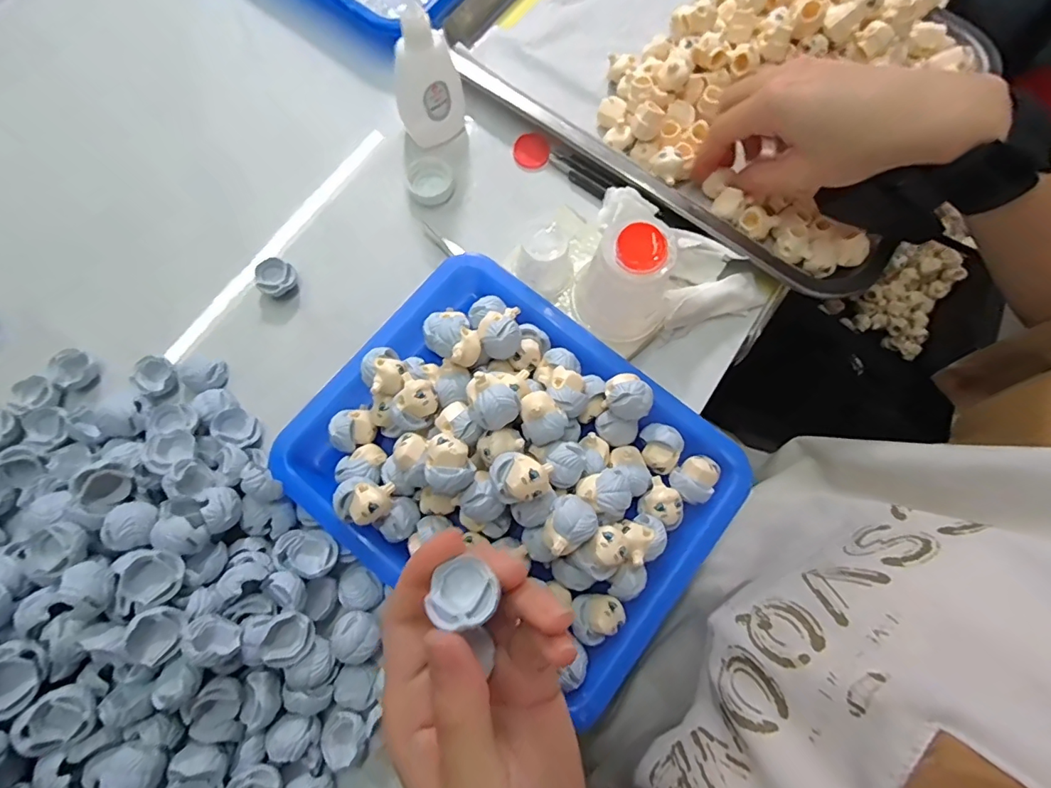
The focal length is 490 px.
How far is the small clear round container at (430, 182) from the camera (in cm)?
33.4
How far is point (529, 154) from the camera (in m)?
0.342
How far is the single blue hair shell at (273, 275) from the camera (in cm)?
31.3
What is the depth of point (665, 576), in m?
0.233
